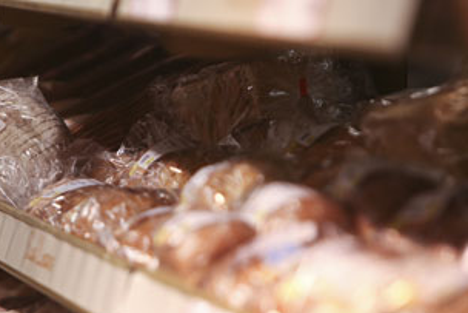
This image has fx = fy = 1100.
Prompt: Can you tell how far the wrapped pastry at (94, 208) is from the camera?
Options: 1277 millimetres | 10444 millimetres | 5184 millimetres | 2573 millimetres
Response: 1277 millimetres

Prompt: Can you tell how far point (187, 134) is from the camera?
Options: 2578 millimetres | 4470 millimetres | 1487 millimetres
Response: 1487 millimetres

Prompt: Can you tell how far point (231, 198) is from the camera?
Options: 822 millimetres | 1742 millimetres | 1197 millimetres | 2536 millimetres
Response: 1197 millimetres

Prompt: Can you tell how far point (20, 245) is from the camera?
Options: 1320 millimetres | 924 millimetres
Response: 1320 millimetres

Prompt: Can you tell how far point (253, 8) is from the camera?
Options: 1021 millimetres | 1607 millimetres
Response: 1021 millimetres

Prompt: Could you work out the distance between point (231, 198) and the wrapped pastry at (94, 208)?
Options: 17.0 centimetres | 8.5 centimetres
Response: 17.0 centimetres

